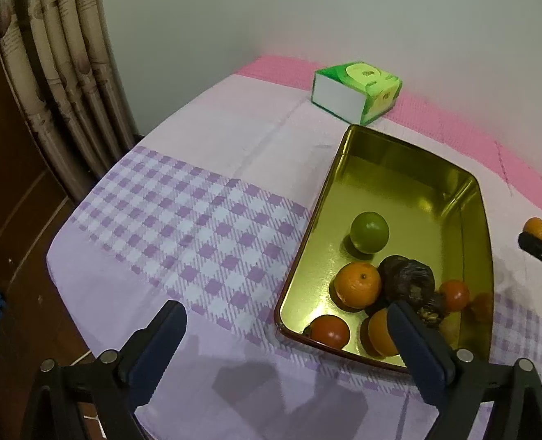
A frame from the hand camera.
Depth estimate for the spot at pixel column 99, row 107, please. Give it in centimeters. 75.7 centimeters
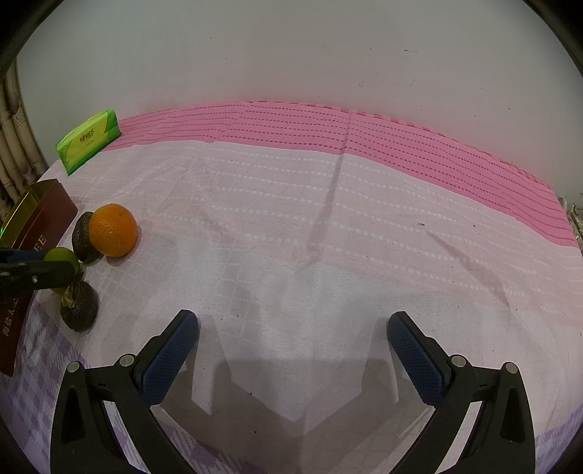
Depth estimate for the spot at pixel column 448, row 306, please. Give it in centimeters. 11.3 centimeters
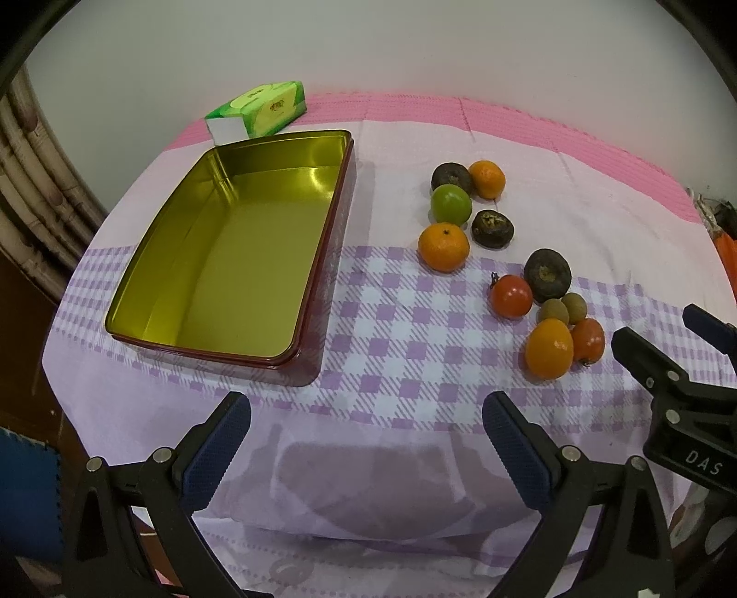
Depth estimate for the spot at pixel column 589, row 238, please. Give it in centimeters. 22.7 centimeters
